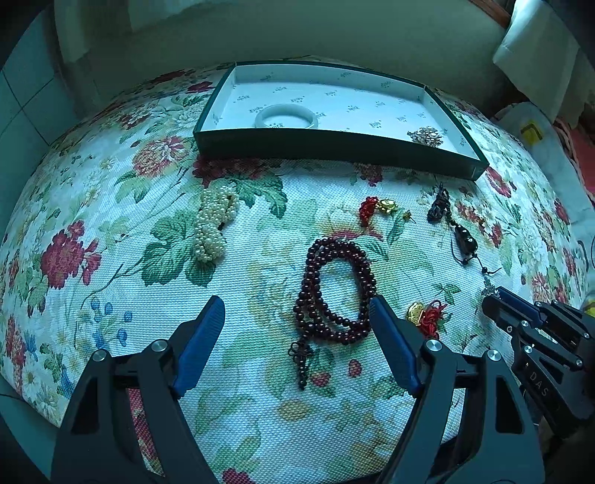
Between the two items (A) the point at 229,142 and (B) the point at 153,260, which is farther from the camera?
(A) the point at 229,142

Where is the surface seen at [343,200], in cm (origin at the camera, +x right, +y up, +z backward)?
(3.9, 3.3, -18.7)

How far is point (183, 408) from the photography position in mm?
102

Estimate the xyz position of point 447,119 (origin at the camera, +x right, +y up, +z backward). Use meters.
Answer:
(0.229, 0.183, -0.257)

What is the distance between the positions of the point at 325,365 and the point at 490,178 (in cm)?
33.0

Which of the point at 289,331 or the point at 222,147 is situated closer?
the point at 289,331

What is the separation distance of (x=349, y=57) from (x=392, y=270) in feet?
1.850

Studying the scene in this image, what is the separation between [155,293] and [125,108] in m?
0.379

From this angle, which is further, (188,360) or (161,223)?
(161,223)

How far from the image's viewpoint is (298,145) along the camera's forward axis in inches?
7.48

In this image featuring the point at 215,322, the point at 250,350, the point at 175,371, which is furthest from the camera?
the point at 250,350

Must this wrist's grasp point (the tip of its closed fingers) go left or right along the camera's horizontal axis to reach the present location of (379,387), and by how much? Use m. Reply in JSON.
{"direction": "right", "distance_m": 0.053}

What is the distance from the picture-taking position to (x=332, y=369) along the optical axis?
124mm

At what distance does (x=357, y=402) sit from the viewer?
0.373 ft

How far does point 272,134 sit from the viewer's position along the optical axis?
177 millimetres

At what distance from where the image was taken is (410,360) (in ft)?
0.221

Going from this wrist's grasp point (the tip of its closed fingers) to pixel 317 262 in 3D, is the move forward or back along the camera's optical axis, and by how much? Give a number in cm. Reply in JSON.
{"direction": "forward", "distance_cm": 1.9}

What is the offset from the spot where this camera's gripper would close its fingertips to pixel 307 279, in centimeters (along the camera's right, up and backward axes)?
(0.7, 1.1, -1.1)

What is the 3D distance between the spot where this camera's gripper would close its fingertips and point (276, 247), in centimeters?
4.6

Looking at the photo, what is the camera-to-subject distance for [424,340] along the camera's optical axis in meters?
0.074

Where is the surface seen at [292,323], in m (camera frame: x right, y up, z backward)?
(-0.003, -0.052, -0.137)

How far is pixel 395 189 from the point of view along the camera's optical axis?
0.199 metres

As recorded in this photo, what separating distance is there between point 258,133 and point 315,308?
0.143 metres

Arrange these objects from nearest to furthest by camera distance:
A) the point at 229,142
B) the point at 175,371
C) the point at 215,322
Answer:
the point at 175,371, the point at 215,322, the point at 229,142

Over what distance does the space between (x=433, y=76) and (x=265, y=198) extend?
68.1 centimetres

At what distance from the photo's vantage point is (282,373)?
0.121 m

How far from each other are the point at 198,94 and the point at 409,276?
0.361m
